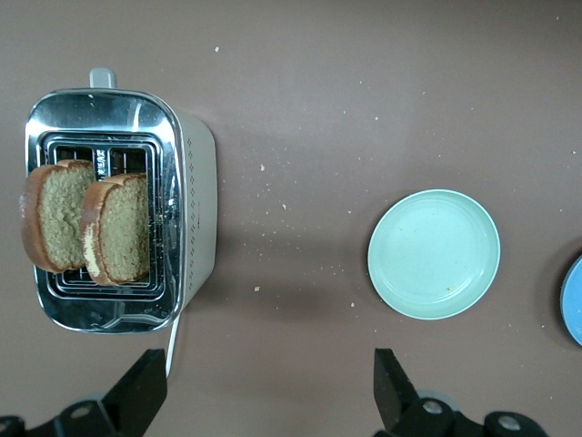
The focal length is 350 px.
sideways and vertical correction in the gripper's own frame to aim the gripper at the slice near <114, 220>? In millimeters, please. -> Left 154 mm and up 50 mm.
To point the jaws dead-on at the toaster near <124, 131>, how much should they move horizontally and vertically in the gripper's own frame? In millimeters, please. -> Left 151 mm and up 133 mm.
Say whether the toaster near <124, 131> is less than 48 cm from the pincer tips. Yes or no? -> Yes.
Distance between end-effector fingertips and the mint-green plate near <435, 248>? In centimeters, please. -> 43.9 cm.
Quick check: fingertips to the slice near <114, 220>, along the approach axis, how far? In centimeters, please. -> 16.0 cm.
